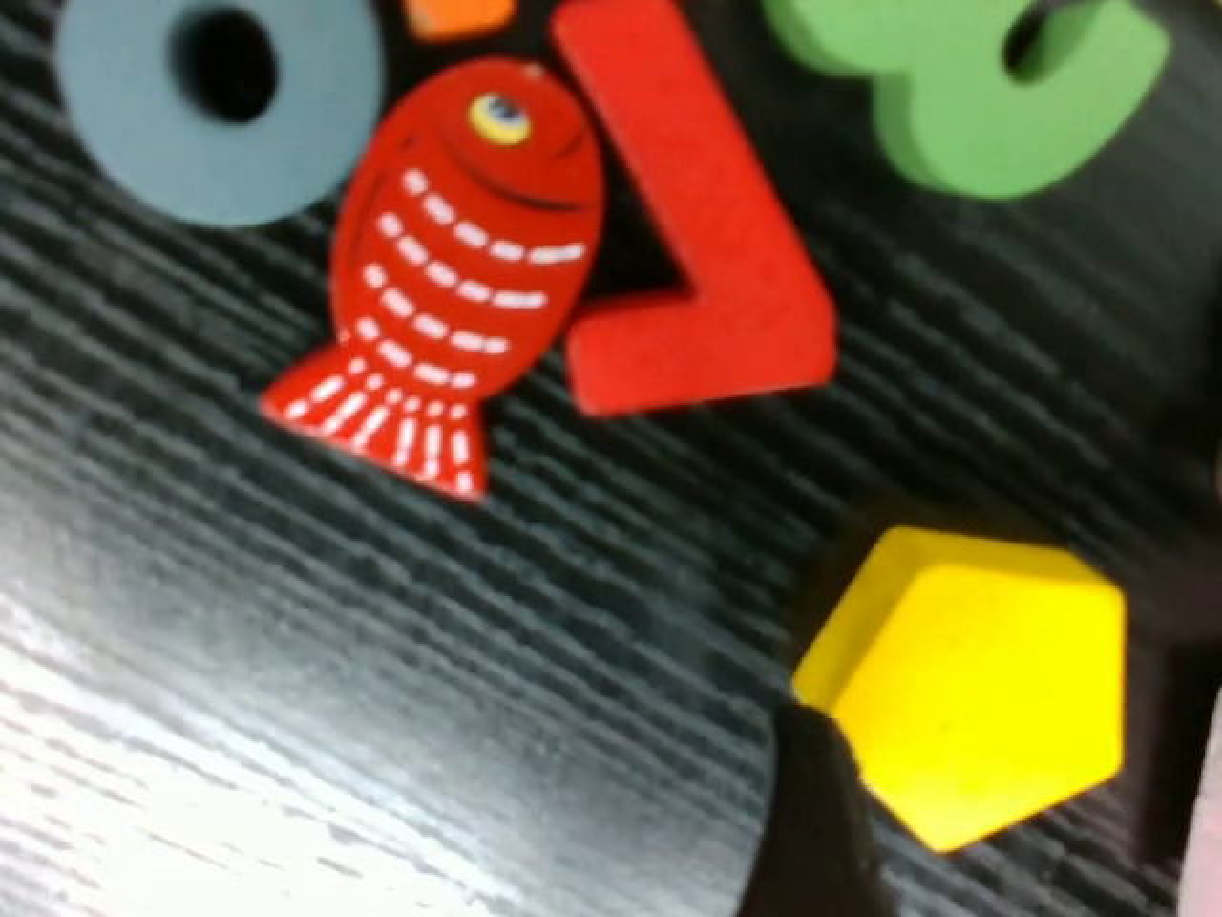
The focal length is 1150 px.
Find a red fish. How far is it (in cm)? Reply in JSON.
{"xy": [468, 230], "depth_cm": 10.7}
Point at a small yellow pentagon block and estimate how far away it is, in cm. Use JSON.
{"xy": [965, 663], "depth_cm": 12.4}
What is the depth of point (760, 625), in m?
0.14
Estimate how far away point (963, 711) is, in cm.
12.5
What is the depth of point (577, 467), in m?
0.13
